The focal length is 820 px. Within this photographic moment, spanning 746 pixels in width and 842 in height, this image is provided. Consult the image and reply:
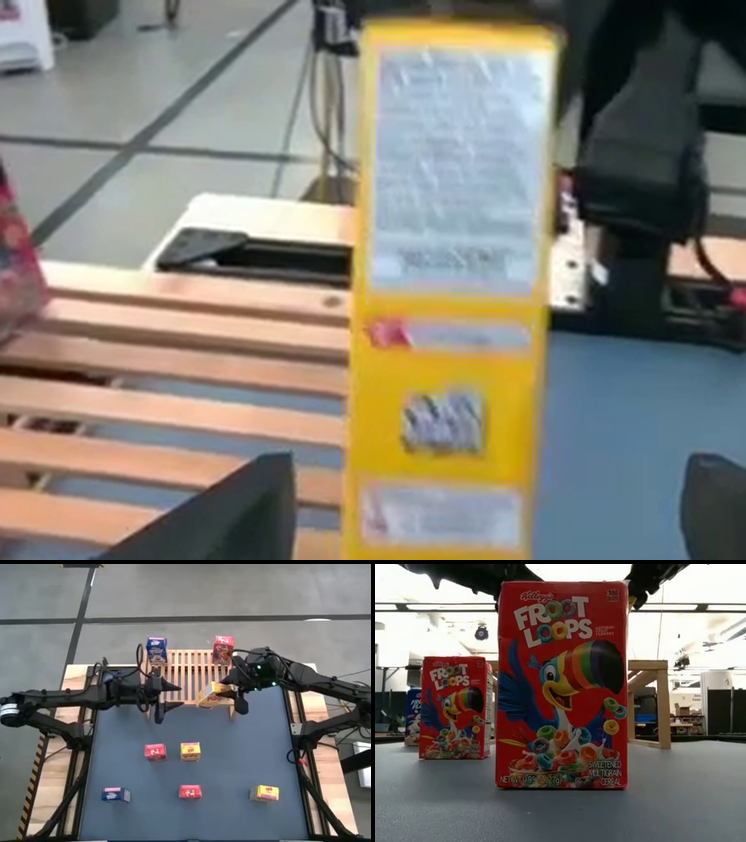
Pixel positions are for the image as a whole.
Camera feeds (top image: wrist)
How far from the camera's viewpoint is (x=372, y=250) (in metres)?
0.175

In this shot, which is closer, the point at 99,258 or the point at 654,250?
the point at 654,250

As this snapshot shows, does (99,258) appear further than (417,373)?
Yes

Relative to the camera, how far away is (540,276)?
17.2cm

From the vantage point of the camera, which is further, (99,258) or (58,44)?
(58,44)

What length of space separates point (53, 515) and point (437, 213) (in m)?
0.161

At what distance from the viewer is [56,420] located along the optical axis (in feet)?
1.047

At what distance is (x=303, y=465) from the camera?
0.277m

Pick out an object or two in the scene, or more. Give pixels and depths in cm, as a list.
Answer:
- yellow box (456, 298): 17.3 cm

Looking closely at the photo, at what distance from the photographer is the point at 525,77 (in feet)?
0.552

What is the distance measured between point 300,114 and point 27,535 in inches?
129.74

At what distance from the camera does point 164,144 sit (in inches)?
125.56

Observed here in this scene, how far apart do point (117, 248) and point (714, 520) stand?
2.553 meters

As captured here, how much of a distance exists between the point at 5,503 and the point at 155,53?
4.186 meters

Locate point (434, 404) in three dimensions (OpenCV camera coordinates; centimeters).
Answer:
(1.4, 2.7, 17.6)

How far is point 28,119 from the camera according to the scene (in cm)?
341.9

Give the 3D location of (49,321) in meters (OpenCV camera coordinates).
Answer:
(-0.133, 0.018, 0.344)

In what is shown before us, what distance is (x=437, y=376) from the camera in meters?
0.175
